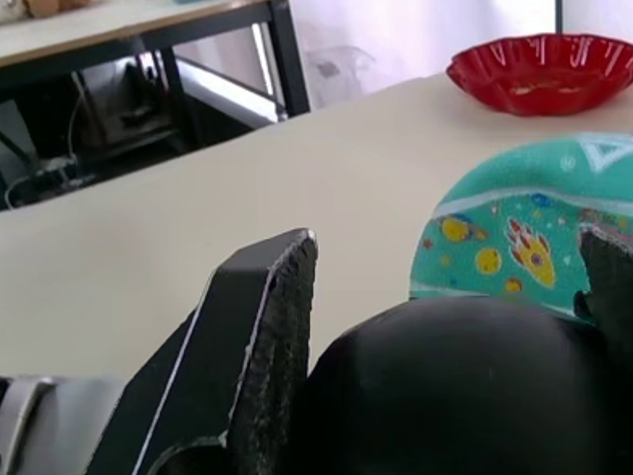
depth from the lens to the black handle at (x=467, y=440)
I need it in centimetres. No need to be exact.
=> The distance between the lens and the black handle at (x=467, y=440) is 6 centimetres.
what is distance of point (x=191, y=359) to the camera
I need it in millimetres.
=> Relative to the camera, point (x=191, y=359) sits at a depth of 66 millimetres.
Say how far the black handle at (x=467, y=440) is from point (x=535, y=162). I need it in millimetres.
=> The 3D distance between the black handle at (x=467, y=440) and point (x=535, y=162) comes to 250 millimetres.
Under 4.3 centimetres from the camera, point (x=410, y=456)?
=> No.
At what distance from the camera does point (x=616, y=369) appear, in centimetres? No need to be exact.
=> From where the picture was taken, point (x=616, y=369) is about 8 centimetres away.
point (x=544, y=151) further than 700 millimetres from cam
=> No.
